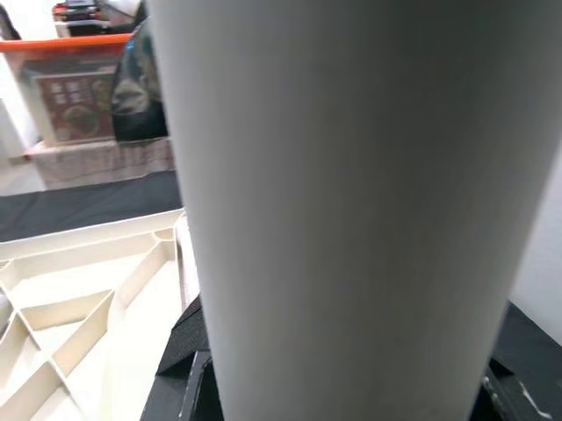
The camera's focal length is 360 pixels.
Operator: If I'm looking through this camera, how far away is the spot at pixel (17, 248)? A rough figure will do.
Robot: about 48 centimeters
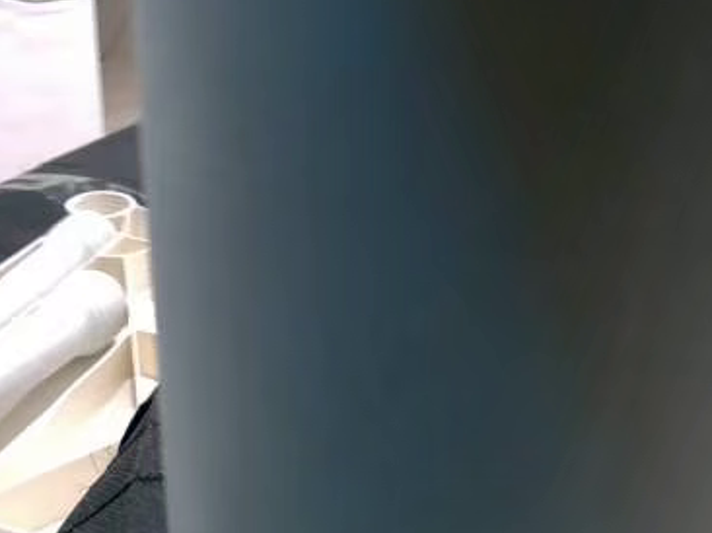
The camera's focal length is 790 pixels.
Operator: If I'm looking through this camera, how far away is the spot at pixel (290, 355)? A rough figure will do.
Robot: about 5 centimeters
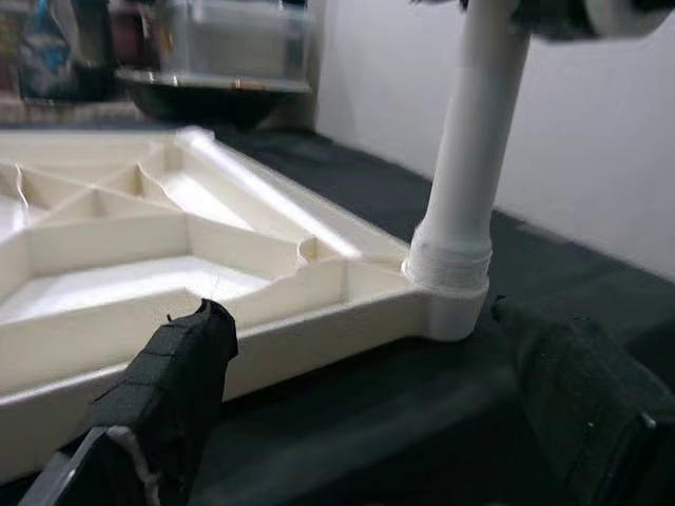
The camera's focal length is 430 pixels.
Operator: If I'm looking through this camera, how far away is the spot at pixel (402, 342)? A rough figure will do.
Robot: about 27 centimeters
